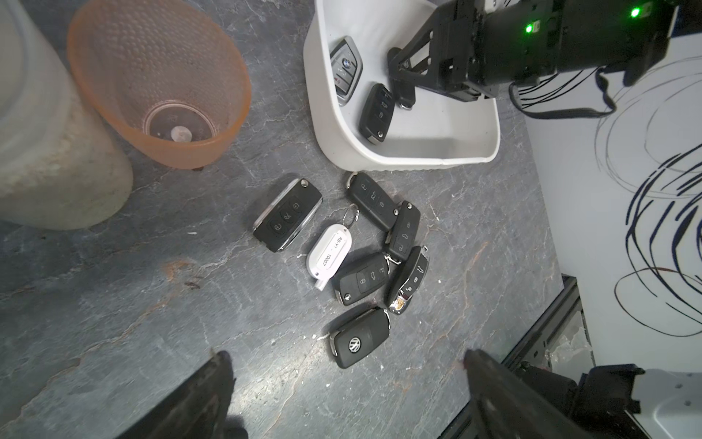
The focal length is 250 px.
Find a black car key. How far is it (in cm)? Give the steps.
Pixel: (362, 334)
Edges: (333, 353), (389, 319)
Size in pixels = √((389 - 333)² + (353 - 319)²) = 66 px
Physical size ≈ 6.5 cm
Distance = focal length · physical size / size in pixels = 250 · 6.5 / 66 = 24.6 cm
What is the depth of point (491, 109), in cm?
31.5
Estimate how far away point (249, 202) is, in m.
0.210
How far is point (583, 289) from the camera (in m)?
0.541
